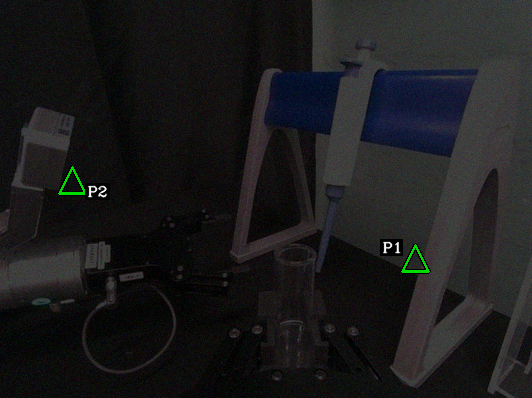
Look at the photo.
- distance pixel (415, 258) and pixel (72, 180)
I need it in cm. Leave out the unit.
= 78.7
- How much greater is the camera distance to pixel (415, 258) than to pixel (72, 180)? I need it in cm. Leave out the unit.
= 14.5
